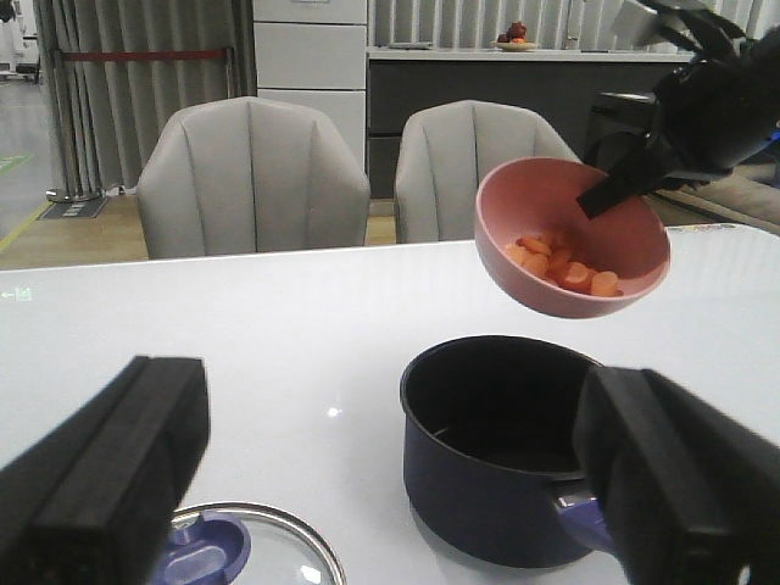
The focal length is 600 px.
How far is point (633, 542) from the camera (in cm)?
8.5
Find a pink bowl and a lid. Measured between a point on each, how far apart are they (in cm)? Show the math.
Pink bowl: at (527, 195), depth: about 44.8 cm
Lid: at (223, 542), depth: about 35.0 cm
Gap across the image: about 29.2 cm
Depth gap = 44.8 - 35.0 = 9.8 cm
Distance = sqrt(gap across the image^2 + depth gap^2) = sqrt(29.2^2 + 9.8^2) = 30.8 cm
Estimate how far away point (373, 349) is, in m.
0.66
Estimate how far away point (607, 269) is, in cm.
42.8
